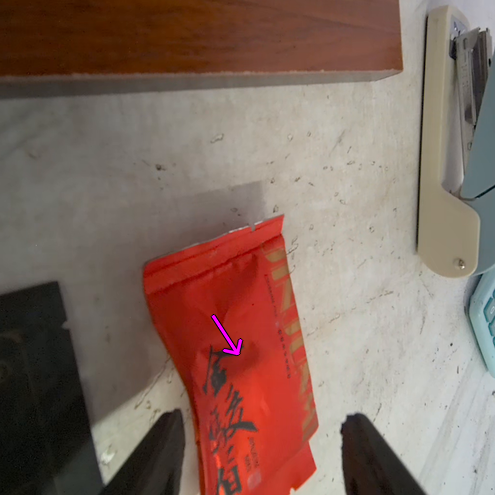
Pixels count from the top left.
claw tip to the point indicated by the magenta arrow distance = 24 millimetres
